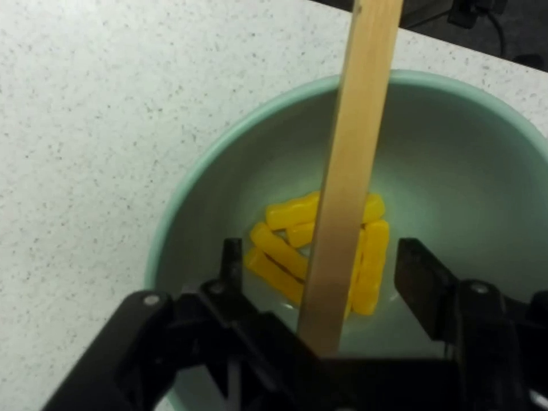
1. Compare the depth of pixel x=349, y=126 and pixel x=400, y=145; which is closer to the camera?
pixel x=349, y=126
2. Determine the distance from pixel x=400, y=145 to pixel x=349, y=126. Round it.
about 0.07 m
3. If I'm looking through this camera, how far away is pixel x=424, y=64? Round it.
about 0.23 m
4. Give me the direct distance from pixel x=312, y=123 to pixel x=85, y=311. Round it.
about 0.16 m
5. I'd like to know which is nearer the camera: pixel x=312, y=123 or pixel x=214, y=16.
pixel x=312, y=123
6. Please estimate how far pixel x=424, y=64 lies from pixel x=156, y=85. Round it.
about 0.14 m
